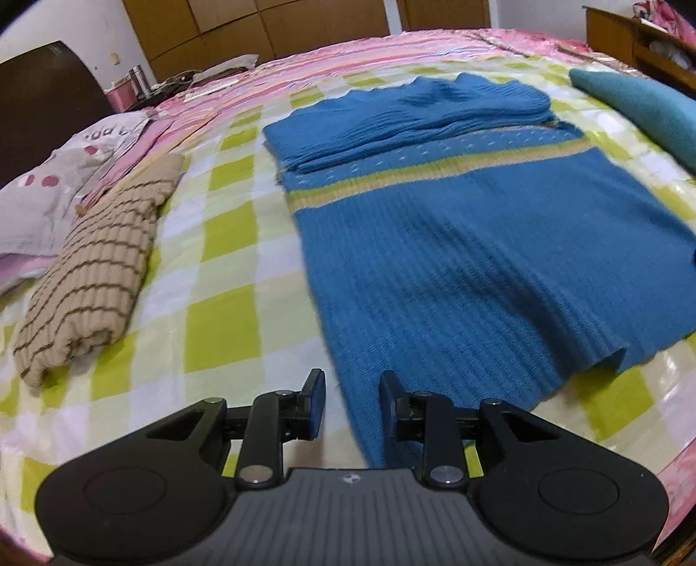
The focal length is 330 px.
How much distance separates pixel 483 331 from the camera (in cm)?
17.1

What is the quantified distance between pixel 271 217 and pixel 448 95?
25.7cm

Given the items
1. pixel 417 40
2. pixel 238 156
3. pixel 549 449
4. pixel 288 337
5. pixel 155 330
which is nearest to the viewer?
pixel 549 449

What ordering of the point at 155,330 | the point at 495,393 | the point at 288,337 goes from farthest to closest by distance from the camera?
the point at 155,330 → the point at 288,337 → the point at 495,393

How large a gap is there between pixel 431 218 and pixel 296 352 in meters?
0.134

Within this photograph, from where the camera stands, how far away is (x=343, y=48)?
864mm

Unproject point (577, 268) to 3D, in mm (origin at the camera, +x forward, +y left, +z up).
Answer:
(175, -149, 22)

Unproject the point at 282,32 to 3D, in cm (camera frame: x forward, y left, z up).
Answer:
(160.4, 46.8, 183.2)

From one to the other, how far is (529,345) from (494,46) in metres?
0.981

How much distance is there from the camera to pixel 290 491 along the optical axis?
5.5 centimetres

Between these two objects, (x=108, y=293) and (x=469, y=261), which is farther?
(x=108, y=293)

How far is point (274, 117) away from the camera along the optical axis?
458 mm

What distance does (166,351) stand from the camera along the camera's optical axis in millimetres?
207

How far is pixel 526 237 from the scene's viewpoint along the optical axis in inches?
7.86

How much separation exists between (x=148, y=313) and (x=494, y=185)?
31.0 centimetres

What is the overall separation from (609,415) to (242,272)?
10.46 inches

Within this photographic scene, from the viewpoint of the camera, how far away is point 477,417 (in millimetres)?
93

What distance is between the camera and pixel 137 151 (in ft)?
1.995

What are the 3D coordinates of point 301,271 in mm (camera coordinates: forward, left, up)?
(229, 35, 22)

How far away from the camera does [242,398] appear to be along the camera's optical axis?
17.8cm

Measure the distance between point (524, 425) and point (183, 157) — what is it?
18.87 inches

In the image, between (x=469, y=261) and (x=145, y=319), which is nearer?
(x=469, y=261)

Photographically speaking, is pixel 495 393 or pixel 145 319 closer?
pixel 495 393
